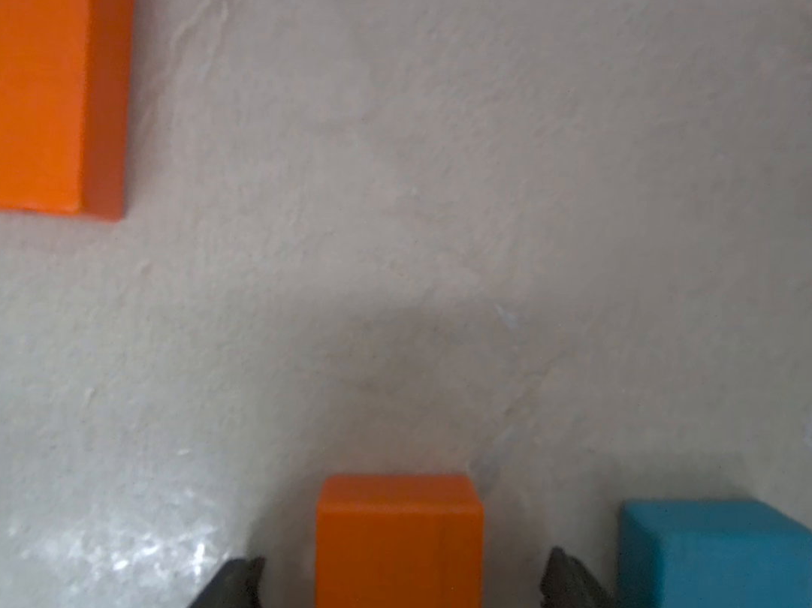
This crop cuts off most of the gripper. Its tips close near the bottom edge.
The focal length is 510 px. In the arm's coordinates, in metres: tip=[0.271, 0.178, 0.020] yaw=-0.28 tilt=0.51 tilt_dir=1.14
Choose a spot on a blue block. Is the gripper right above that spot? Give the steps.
Blue block: at (717, 561)
Spot straight below the gripper: (404, 600)
Offset right in the image ≈ 0.055 m
Offset up in the image ≈ 0.009 m
Image right, in the arm's axes = (cos(yaw), sin(yaw)) = (cos(-0.28), sin(-0.28)) = (0.961, -0.276)
Image up, in the arm's axes = (-sin(yaw), cos(yaw)) = (0.276, 0.961)
Move = offset right × image right + offset up × image up = 0.055 × (0.961, -0.276) + 0.009 × (0.276, 0.961) = (0.055, -0.007) m
Goal = tip + move = (0.271, 0.178) + (0.055, -0.007) = (0.326, 0.171) m
Distance to move = √(0.055² + (-0.007)²) = 0.055 m
Lined up (within 0.02 m)? 0.055 ≥ 0.02, so no
